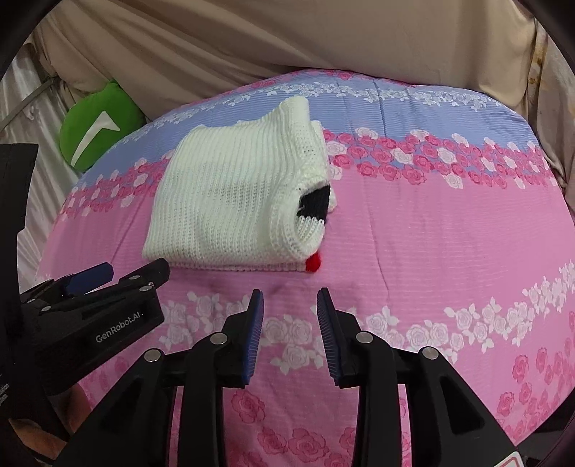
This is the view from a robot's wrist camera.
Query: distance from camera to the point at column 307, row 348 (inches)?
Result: ~7.5 in
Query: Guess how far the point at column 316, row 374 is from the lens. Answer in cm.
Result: ~17.7 cm
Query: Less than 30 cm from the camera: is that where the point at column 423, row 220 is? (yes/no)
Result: Yes
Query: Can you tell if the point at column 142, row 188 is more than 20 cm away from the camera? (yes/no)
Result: Yes
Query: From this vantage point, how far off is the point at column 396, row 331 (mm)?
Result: ~177 mm
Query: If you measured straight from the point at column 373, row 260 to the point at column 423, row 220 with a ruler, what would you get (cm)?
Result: ~8.7 cm
